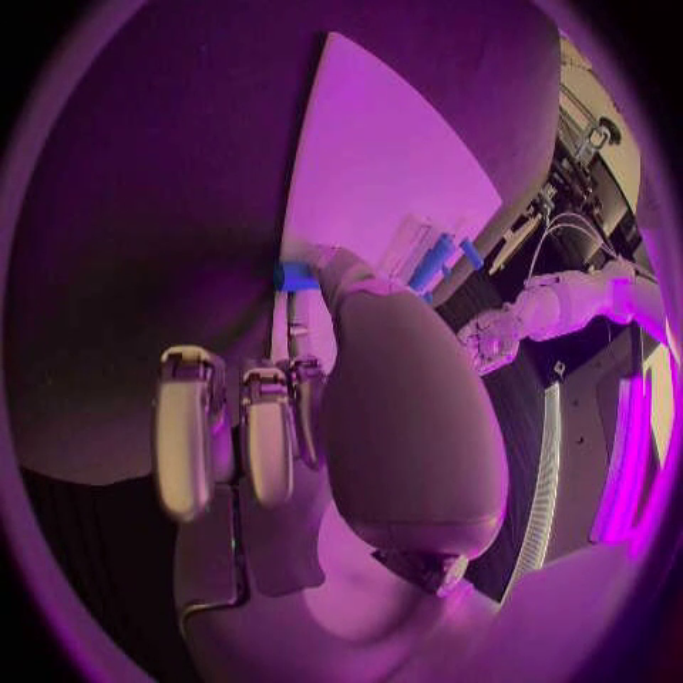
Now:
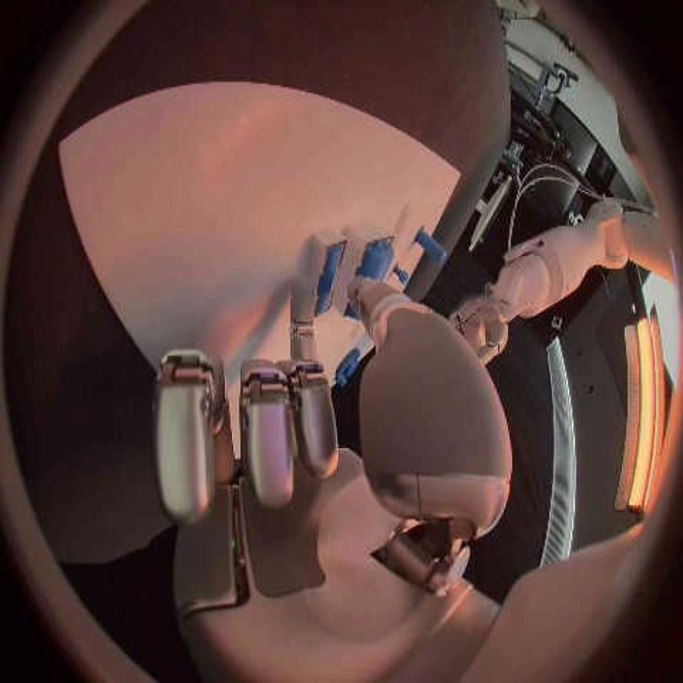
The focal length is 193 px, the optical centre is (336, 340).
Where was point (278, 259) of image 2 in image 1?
[385, 219]
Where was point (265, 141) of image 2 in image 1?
[413, 136]
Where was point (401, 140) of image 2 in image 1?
[474, 165]
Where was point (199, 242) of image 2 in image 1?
[356, 178]
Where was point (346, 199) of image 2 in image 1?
[433, 195]
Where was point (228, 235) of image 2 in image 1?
[371, 184]
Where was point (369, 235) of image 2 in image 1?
[441, 227]
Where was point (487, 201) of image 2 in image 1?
[514, 231]
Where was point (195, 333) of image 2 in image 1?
[315, 249]
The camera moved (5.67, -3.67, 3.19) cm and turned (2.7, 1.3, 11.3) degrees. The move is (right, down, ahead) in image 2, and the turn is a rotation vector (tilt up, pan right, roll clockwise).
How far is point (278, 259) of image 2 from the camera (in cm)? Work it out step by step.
In image 1: (385, 219)
Lens distortion: too large to triangulate
Depth by eye ≈ 11.2 cm
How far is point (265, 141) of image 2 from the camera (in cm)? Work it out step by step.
In image 1: (413, 136)
Lens distortion: too large to triangulate
Depth by eye ≈ 6.3 cm
